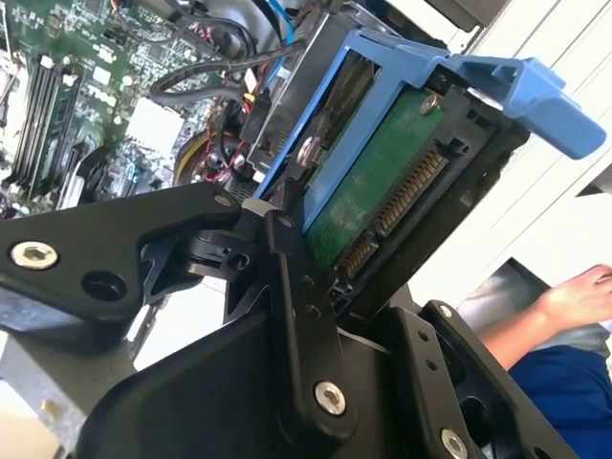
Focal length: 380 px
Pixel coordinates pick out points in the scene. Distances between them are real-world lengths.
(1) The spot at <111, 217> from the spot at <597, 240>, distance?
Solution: Approx. 71.0 centimetres.
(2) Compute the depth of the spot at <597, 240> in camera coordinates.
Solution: Approx. 58.6 centimetres.
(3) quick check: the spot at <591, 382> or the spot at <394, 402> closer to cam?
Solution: The spot at <394, 402>.
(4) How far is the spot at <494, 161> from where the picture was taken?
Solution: Approx. 9.0 centimetres.
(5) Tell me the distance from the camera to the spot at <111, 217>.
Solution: Approx. 8.1 centimetres.
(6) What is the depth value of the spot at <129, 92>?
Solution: Approx. 35.6 centimetres.
